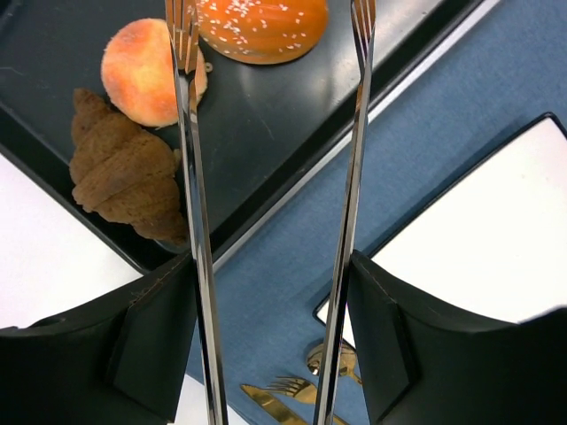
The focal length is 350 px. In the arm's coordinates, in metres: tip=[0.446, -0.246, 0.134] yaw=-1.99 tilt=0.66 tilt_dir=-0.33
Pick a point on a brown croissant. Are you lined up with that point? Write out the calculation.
Brown croissant: at (122, 167)
Going straight down, the gripper lands at: (288, 204)
Offset right in the image ≈ -0.101 m
Offset up in the image ≈ 0.032 m
Image right, in the arm's axes = (cos(yaw), sin(yaw)) = (cos(-1.99), sin(-1.99)) = (-0.407, -0.913)
Image up, in the arm's axes = (-sin(yaw), cos(yaw)) = (0.913, -0.407)
Move = offset right × image right + offset up × image up = -0.101 × (-0.407, -0.913) + 0.032 × (0.913, -0.407) = (0.070, 0.079) m
New position = tip + move = (0.446, -0.246) + (0.070, 0.079) = (0.516, -0.167) m
Length of the move = √(0.070² + 0.079²) = 0.106 m
Lined up (within 0.02 m)? 0.106 ≥ 0.02, so no
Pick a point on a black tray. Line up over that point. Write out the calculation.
Black tray: at (270, 119)
Going straight down, the gripper lands at: (288, 204)
Offset right in the image ≈ -0.012 m
Offset up in the image ≈ 0.062 m
Image right, in the arm's axes = (cos(yaw), sin(yaw)) = (cos(-1.99), sin(-1.99)) = (-0.407, -0.913)
Image up, in the arm's axes = (-sin(yaw), cos(yaw)) = (0.913, -0.407)
Move = offset right × image right + offset up × image up = -0.012 × (-0.407, -0.913) + 0.062 × (0.913, -0.407) = (0.061, -0.014) m
New position = tip + move = (0.446, -0.246) + (0.061, -0.014) = (0.507, -0.260) m
Length of the move = √(0.061² + (-0.014)²) = 0.063 m
Lined up before the move (within 0.02 m)? 0.063 ≥ 0.02, so no
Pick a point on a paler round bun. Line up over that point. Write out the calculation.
Paler round bun: at (136, 73)
Going straight down, the gripper lands at: (288, 204)
Offset right in the image ≈ -0.090 m
Offset up in the image ≈ 0.089 m
Image right, in the arm's axes = (cos(yaw), sin(yaw)) = (cos(-1.99), sin(-1.99)) = (-0.407, -0.913)
Image up, in the arm's axes = (-sin(yaw), cos(yaw)) = (0.913, -0.407)
Move = offset right × image right + offset up × image up = -0.090 × (-0.407, -0.913) + 0.089 × (0.913, -0.407) = (0.118, 0.046) m
New position = tip + move = (0.446, -0.246) + (0.118, 0.046) = (0.564, -0.200) m
Length of the move = √(0.118² + 0.046²) = 0.127 m
Lined up before the move (within 0.02 m)? 0.127 ≥ 0.02, so no
